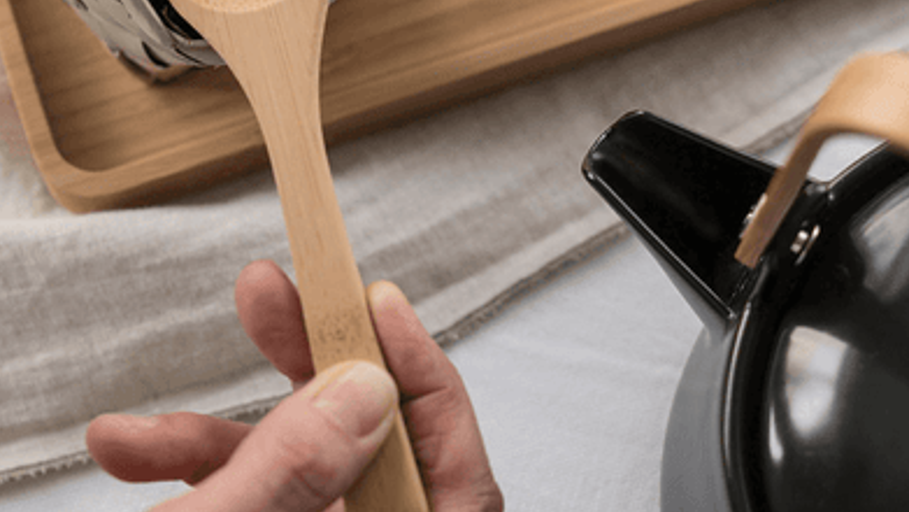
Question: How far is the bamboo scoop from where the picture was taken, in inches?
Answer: 14.0 inches

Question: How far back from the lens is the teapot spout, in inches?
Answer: 12.6 inches

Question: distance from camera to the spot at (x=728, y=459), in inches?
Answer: 12.0 inches

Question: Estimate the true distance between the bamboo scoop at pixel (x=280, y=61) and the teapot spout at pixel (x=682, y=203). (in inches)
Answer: 3.8 inches

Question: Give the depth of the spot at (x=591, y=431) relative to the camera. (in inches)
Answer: 17.1 inches

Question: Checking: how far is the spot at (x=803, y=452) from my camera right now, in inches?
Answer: 12.0 inches

